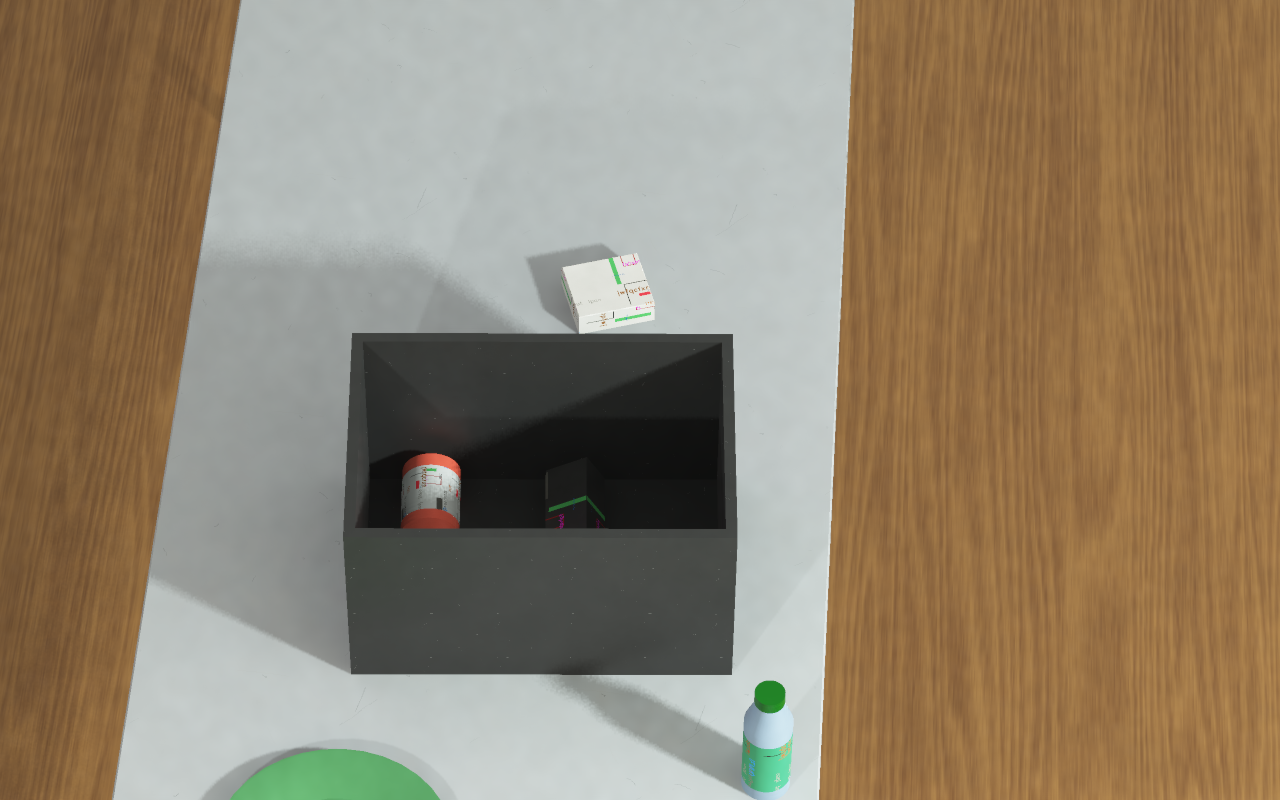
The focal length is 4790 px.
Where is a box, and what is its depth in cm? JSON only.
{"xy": [608, 293], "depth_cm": 507.4}
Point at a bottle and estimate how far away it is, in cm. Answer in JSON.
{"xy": [767, 743], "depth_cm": 461.5}
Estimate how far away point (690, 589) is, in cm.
468.0
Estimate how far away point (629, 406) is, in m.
4.854
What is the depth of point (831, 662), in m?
5.796
